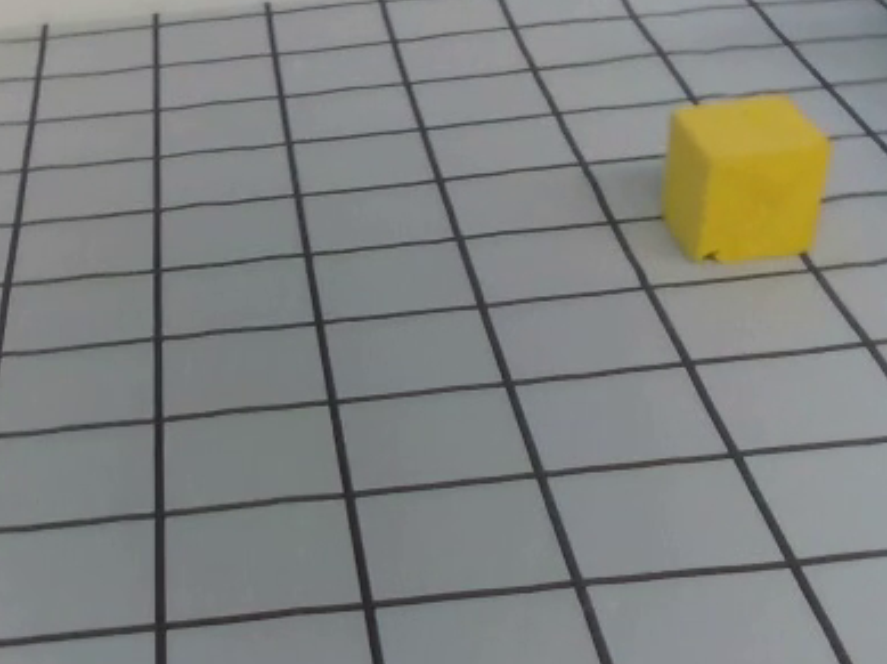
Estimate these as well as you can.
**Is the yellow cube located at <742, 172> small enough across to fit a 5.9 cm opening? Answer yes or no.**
Yes

